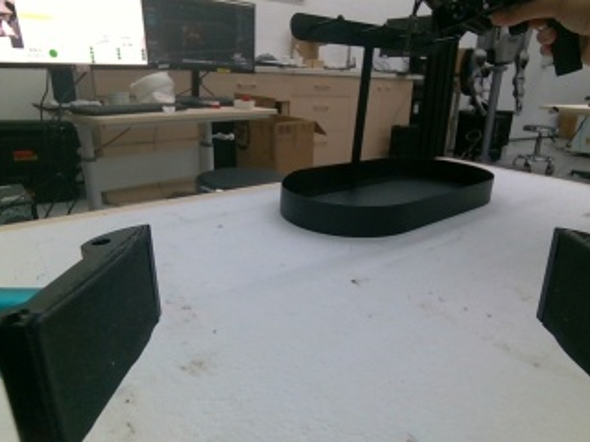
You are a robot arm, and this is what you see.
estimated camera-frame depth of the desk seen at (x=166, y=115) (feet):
4.8
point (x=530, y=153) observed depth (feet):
12.3
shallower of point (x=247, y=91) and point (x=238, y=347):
point (x=238, y=347)
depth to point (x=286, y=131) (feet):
7.7
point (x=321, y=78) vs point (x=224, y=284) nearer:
point (x=224, y=284)
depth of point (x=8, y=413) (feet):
0.6
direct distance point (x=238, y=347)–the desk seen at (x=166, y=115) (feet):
4.5
